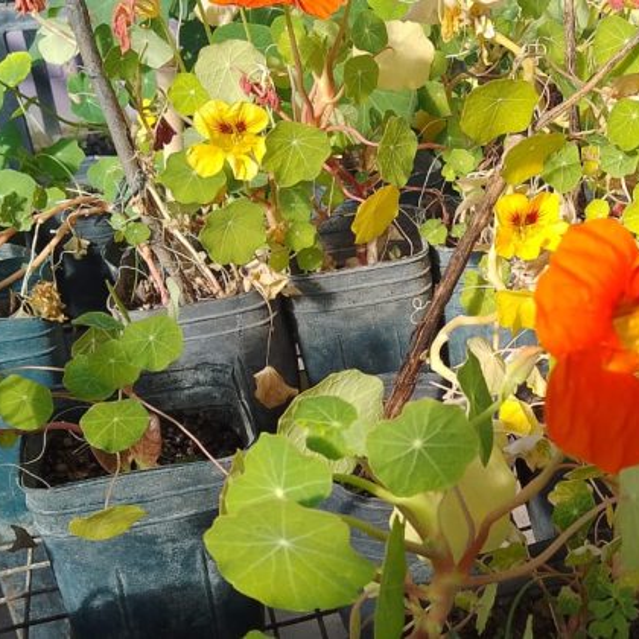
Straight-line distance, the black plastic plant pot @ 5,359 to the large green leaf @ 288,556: 0.36 m.
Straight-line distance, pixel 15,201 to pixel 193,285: 0.11 m.
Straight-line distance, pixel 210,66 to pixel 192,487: 0.21 m.
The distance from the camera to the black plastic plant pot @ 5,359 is 0.67 m.
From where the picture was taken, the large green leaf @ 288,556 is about 0.35 m away.
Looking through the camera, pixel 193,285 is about 0.72 m away.
